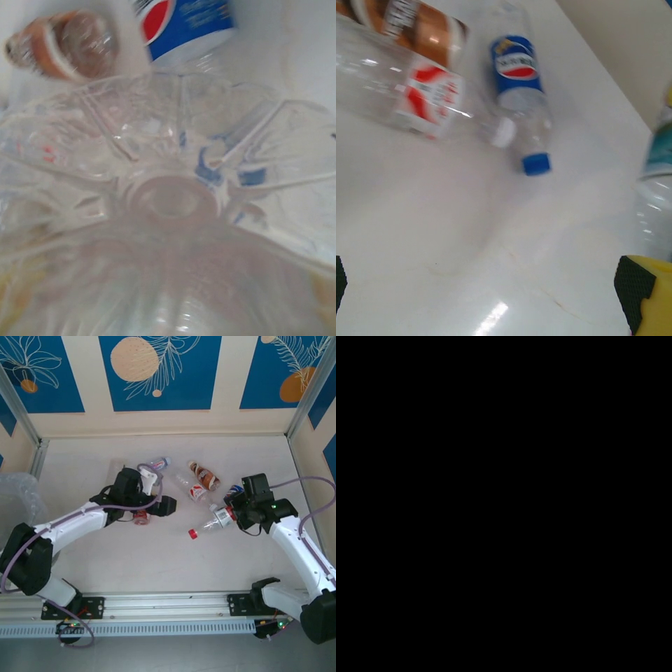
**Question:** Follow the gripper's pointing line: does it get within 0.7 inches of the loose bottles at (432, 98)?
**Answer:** Nope.

